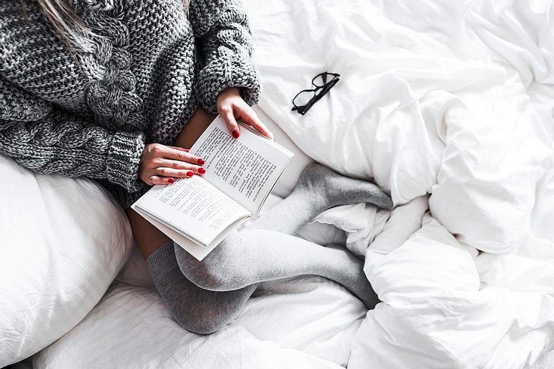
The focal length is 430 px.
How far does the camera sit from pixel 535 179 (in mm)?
858

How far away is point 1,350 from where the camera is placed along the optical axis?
64 centimetres

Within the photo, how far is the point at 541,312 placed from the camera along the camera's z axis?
76cm

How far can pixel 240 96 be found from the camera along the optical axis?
806 millimetres

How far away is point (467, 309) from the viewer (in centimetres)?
74

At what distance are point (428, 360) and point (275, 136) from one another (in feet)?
1.73

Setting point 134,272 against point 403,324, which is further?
point 134,272

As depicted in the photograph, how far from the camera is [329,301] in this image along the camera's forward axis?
0.86m

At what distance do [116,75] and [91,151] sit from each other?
0.46ft

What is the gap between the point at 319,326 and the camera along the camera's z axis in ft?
2.69

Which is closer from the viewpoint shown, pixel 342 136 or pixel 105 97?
pixel 105 97

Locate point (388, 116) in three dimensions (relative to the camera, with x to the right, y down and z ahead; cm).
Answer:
(24, -14, 91)

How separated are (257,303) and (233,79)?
44 cm

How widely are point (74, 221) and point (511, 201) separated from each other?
811mm

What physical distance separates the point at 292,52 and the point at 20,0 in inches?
21.7

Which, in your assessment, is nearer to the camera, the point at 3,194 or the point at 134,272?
the point at 3,194

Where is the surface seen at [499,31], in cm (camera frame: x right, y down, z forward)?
(50, -34, 96)

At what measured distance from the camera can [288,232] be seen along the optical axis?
89 centimetres

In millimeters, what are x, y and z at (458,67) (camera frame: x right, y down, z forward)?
(383, -247, 905)

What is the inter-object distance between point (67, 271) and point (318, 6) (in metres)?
0.76

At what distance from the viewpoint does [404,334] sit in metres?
0.74
